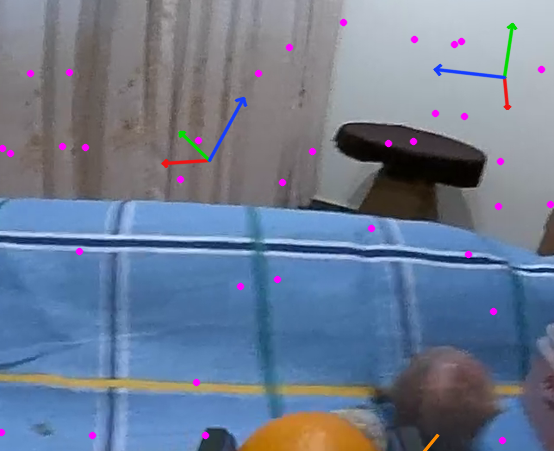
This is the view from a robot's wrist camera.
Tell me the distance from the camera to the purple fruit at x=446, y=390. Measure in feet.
Depth: 0.7 feet.
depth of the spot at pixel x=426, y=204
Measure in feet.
Around 6.7 feet.
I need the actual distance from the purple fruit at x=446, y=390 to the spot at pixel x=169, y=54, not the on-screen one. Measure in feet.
Best guess: 4.4 feet.
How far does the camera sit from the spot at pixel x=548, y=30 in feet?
6.8 feet from the camera.
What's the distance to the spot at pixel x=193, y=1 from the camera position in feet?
Close to 4.7 feet.
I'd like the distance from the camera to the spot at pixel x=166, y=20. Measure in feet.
It's roughly 4.3 feet from the lens.
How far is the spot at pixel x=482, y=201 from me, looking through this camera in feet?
8.0 feet, roughly.
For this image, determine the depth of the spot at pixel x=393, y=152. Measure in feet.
6.3 feet.
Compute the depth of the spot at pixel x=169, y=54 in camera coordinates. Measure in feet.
Somewhere near 4.5 feet.
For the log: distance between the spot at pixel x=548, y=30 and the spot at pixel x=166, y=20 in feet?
approx 5.7 feet
